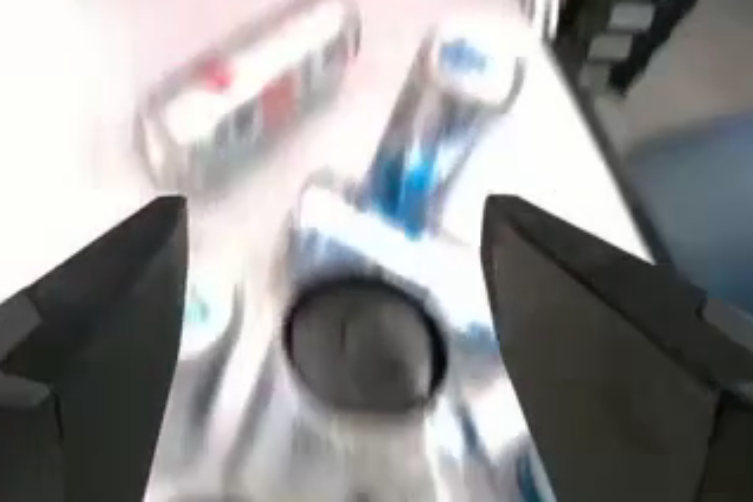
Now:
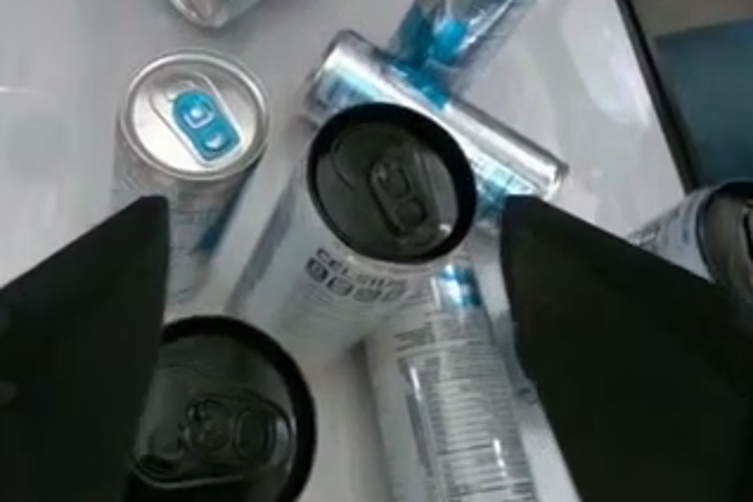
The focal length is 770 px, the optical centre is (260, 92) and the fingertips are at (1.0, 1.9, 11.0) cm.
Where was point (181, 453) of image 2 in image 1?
out of view
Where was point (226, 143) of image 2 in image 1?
[204, 316]
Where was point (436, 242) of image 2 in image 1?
[419, 393]
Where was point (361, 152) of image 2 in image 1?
[330, 323]
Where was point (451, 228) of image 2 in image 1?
[430, 379]
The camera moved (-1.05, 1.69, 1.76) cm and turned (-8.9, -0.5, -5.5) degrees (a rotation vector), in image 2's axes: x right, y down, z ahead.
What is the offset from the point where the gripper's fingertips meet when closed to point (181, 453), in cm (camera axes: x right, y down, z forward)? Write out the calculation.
Match in image 1: out of view, so can't triangulate
Estimated depth: about 18.3 cm
Right of the camera = (x - centre x) * depth / focal length = (181 - 260) * 18.3 / 770 = -1.9 cm
Down from the camera = (y - centre y) * depth / focal length = (453 - 92) * 18.3 / 770 = 8.6 cm
Offset = (right, down, depth) - fingertips = (-1.9, 8.6, 18.3) - (1.0, 1.9, 11.0) = (-2.9, 6.7, 7.3) cm
Between the fingers? no
